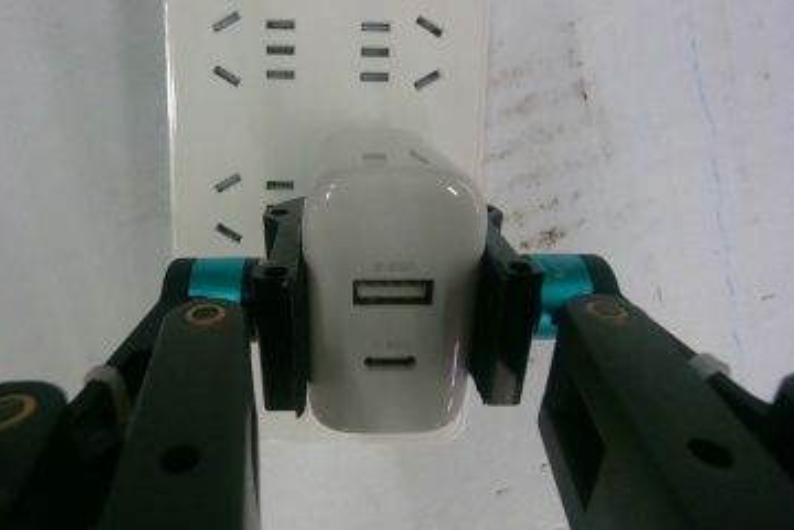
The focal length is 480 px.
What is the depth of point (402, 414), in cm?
7.6
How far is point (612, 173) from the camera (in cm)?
16.3
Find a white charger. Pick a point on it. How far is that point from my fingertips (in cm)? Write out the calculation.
Where the fingertips would meet: at (376, 292), depth ≈ 11.2 cm
White charger: at (393, 228), depth ≈ 6.8 cm
Ahead = object depth − fingertip depth = 6.8 − 11.2 = -4.4 cm
Right of the fingertips ≈ -0.1 cm
Down from the fingertips ≈ -1.2 cm
Distance = √(ahead² + right² + down²) = √((-4.4)² + (-0.1)² + (-1.2)²) = 4.6 cm
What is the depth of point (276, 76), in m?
0.128
